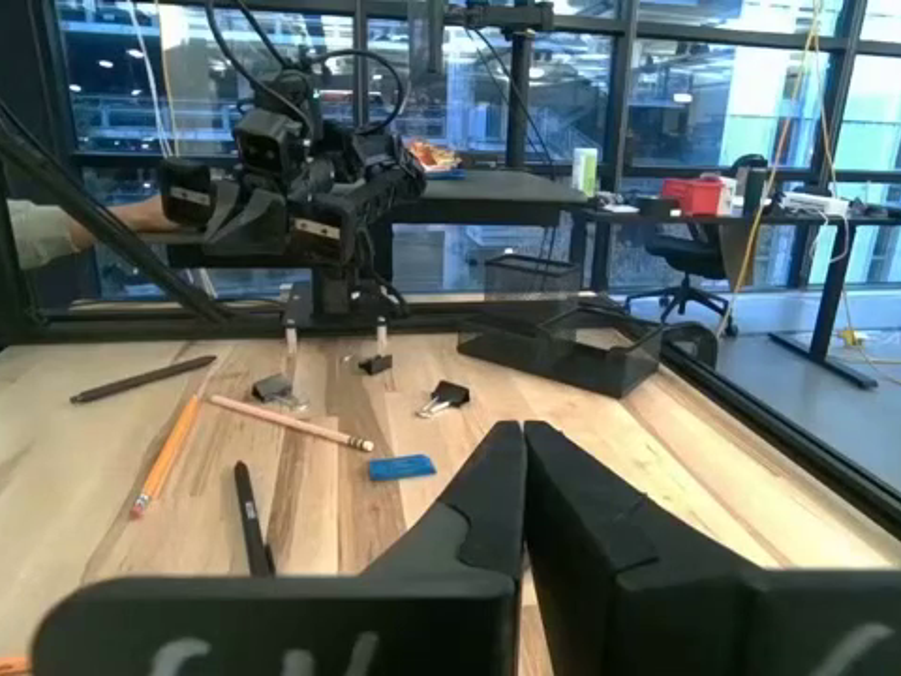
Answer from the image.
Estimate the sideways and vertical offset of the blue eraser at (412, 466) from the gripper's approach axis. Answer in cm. In the tool frame, pointing the fingers straight at the blue eraser at (412, 466) calls for a shift of 5.7 centimeters left and 19.7 centimeters down.
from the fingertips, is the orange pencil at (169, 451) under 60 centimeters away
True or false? True.
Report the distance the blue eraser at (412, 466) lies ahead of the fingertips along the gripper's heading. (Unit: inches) About 11.9 inches along the axis.
